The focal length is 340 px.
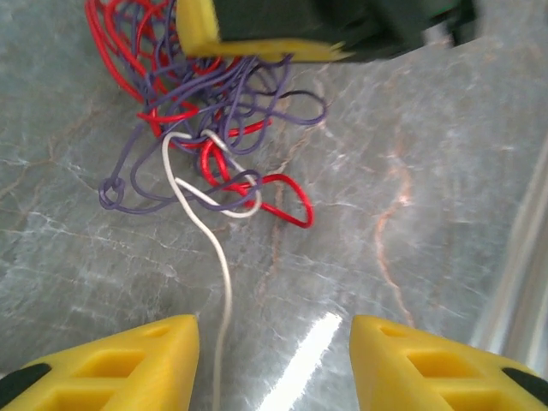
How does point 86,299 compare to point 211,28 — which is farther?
point 86,299

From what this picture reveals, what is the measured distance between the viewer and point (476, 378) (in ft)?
0.198

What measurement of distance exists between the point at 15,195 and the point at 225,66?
3.82 inches

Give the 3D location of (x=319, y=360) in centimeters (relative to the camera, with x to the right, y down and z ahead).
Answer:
(2.3, 7.0, 15.2)

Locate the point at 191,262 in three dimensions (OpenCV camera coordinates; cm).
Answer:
(-3.4, 2.4, 14.6)

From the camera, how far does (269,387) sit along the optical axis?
141mm

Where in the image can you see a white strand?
(227, 284)

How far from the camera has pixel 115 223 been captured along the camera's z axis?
0.462 ft

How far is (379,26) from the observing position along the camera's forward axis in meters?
0.099

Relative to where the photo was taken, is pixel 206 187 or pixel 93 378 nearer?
pixel 93 378

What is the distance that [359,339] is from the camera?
0.086m

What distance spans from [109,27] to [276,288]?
0.466 ft

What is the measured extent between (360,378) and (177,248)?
0.091m

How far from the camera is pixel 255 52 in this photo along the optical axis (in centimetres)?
11.9

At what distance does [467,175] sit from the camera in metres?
0.224

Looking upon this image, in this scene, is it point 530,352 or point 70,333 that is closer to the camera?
point 70,333

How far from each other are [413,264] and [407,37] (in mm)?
126

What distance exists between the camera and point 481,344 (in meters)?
0.182
